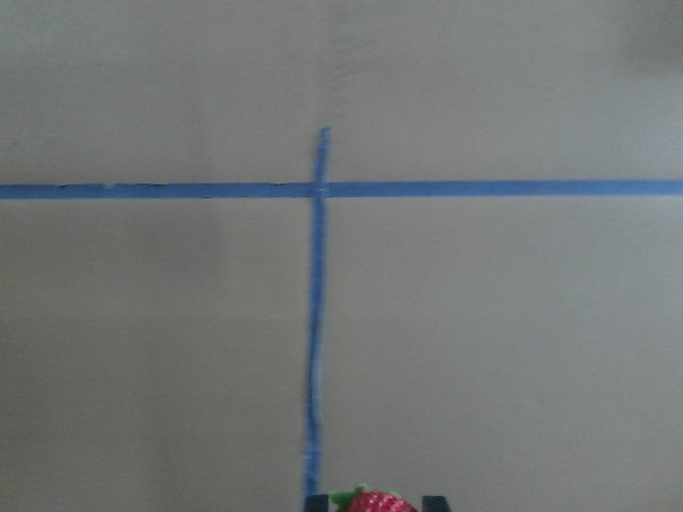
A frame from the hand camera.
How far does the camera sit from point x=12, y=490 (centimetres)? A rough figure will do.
33

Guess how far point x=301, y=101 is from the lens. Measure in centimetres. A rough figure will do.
33

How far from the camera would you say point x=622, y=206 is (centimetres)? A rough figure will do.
33

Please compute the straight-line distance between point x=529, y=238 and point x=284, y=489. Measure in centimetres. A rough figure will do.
23

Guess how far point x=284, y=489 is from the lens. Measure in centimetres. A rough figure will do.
33

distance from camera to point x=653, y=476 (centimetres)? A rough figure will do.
33

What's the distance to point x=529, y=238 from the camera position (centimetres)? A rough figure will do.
33

